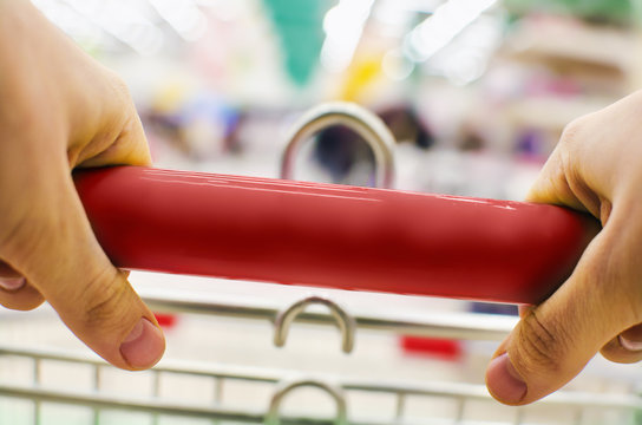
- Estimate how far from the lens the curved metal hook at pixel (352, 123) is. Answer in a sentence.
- The range from the camera to the curved metal hook at pixel (352, 123) is 32.6 centimetres.
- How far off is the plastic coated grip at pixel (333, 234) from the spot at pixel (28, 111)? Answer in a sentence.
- Measured in 3D, the distance from the spot at pixel (28, 111) to the plastic coated grip at pixel (333, 234) is 10.5 centimetres.
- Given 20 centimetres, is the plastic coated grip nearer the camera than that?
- no
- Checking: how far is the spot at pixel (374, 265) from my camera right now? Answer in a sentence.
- The spot at pixel (374, 265) has a depth from the camera of 24.8 centimetres.
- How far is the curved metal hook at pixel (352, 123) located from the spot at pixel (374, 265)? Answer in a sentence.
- The actual distance between the curved metal hook at pixel (352, 123) and the spot at pixel (374, 265) is close to 9.8 centimetres.
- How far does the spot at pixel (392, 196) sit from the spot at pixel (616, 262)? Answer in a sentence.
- The actual distance between the spot at pixel (616, 262) and the spot at pixel (392, 196) is close to 7.6 centimetres.
